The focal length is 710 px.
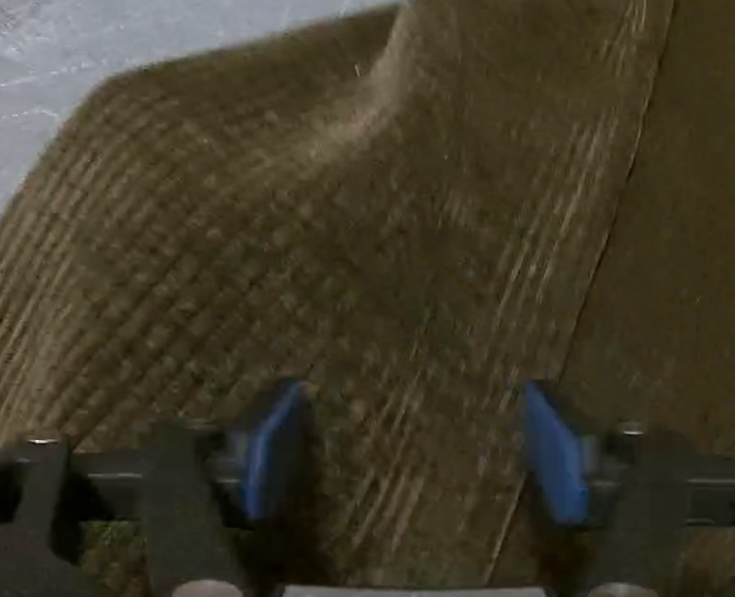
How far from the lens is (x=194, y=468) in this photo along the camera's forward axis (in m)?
0.09

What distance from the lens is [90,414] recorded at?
0.522 ft

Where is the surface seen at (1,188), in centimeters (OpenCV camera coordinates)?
(-16.2, -4.4, 28.0)

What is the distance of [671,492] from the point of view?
84 mm

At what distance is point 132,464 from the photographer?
98 mm

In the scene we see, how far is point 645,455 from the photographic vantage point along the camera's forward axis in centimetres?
9.5

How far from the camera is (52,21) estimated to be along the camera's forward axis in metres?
0.36

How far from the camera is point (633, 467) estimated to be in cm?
9.2

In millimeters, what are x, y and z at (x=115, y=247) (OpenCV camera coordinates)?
(-63, -12, 168)

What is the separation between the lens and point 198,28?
0.34 m

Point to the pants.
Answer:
(390, 198)
